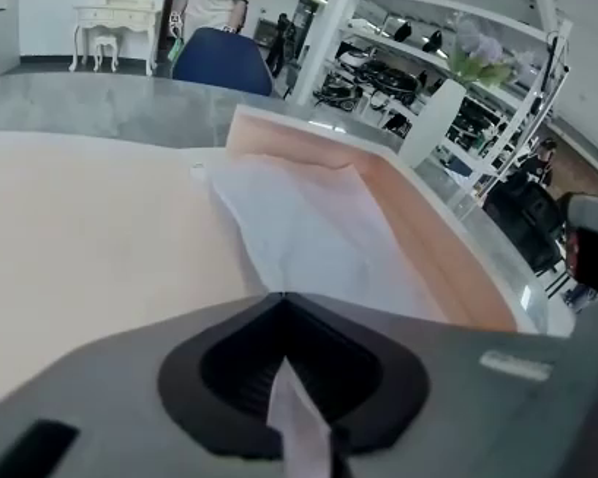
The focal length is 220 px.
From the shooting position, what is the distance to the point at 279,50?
3.45 m

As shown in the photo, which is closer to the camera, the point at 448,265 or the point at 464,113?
the point at 448,265

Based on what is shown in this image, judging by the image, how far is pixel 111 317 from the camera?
3.98 inches

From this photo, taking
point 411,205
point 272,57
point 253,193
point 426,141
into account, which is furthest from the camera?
point 272,57

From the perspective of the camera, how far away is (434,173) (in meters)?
0.52

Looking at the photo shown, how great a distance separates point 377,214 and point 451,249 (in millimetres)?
89

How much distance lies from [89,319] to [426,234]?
303 mm

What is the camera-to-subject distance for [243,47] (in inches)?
27.38

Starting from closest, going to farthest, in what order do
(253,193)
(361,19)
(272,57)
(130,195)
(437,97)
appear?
(130,195)
(253,193)
(437,97)
(361,19)
(272,57)

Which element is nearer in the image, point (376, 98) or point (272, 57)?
point (376, 98)

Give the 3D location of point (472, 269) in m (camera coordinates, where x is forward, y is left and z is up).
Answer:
(0.202, -0.177, -0.039)

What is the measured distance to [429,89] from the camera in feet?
4.29

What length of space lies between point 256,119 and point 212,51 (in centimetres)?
81.0

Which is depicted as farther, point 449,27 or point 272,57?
point 272,57

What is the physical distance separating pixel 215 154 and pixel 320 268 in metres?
0.17

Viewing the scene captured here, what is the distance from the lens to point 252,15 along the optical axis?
3168mm

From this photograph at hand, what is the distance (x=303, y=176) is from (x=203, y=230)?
0.435 feet

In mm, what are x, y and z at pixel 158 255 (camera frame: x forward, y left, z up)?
(135, 94, -15)

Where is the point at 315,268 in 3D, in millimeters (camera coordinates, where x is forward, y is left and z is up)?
(157, -11, -21)

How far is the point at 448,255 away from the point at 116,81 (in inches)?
22.19

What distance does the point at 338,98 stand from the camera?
2.06m

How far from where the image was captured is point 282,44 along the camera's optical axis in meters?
3.33

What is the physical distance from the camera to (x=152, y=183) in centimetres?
16.6
